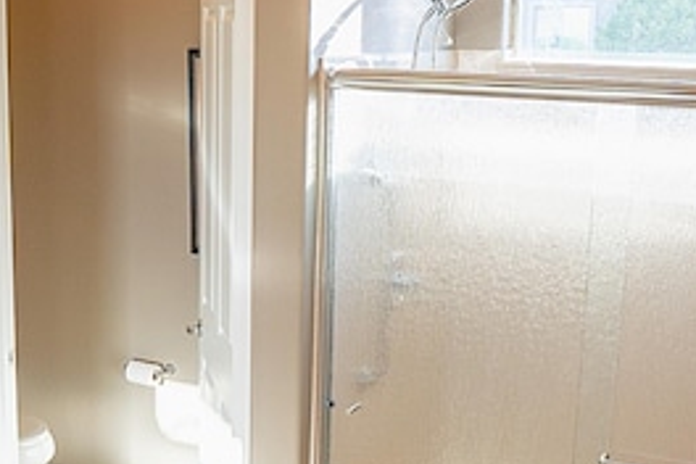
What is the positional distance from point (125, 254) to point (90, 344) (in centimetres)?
40

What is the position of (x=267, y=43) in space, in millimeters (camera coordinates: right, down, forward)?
(-199, -460, 2904)

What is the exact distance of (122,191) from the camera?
4244 mm

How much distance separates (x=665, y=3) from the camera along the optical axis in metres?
3.80

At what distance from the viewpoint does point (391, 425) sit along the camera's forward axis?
10.2 feet

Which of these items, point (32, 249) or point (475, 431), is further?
point (32, 249)

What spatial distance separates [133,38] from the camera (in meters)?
4.10

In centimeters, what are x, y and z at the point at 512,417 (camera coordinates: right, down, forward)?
(40, 46, 295)

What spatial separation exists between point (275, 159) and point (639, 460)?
1116 millimetres

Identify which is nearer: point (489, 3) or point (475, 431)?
point (475, 431)

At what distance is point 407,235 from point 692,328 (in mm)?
711

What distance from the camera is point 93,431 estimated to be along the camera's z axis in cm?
451

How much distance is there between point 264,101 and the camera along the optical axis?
2.94 meters

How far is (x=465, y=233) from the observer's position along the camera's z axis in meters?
2.95

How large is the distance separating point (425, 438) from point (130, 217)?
5.39ft

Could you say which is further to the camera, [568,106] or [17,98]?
[17,98]

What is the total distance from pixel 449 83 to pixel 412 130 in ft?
0.53

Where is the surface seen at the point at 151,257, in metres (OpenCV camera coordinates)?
(-0.71, 0.09, 4.23)

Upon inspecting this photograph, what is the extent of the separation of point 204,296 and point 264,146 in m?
0.85

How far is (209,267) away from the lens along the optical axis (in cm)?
351

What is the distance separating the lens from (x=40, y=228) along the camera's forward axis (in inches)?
173
